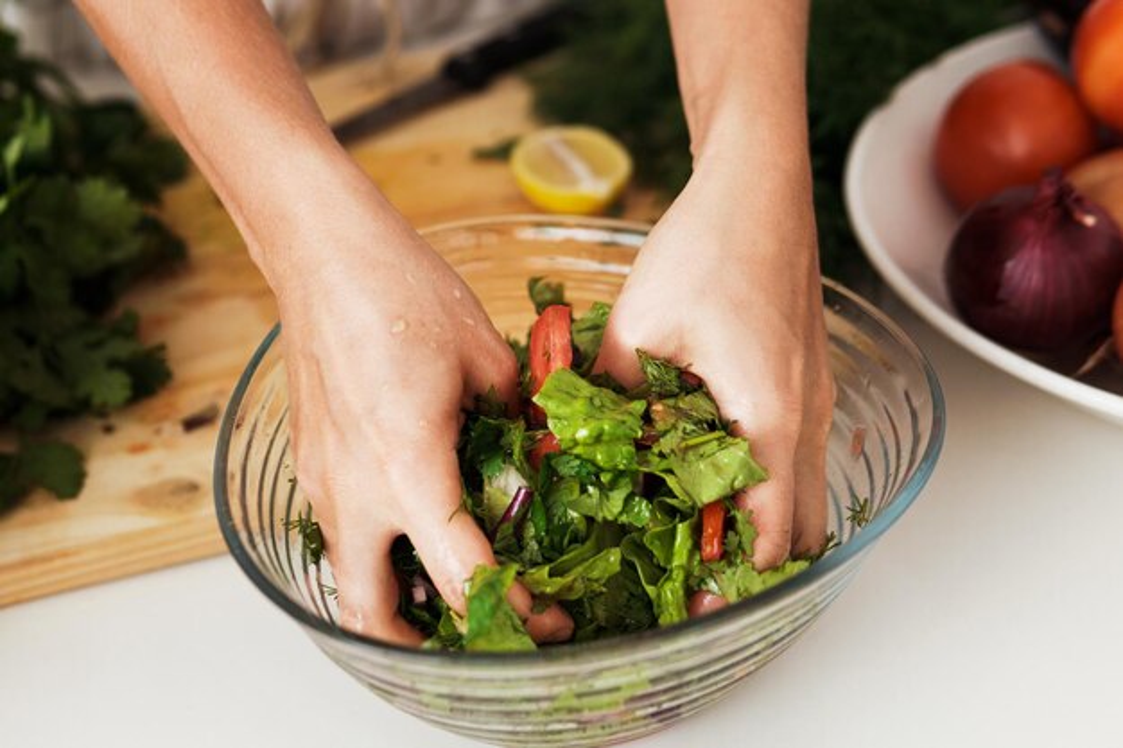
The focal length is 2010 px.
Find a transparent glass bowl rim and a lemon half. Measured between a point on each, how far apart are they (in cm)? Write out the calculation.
Transparent glass bowl rim: pixel (623, 639), depth ≈ 58.6 cm
Lemon half: pixel (571, 169), depth ≈ 99.8 cm
Offset in the image plane ≈ 17.9 cm
Depth offset = 99.8 - 58.6 = 41.2 cm
Distance = √(offset in the image plane² + depth offset²) = √(17.9² + 41.2²) = 44.9 cm
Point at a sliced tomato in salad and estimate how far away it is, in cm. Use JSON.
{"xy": [549, 350], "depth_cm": 67.7}
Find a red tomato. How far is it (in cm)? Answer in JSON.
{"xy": [1010, 131], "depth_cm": 88.8}
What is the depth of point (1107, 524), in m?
0.779
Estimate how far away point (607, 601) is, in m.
0.650
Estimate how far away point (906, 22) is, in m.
1.023
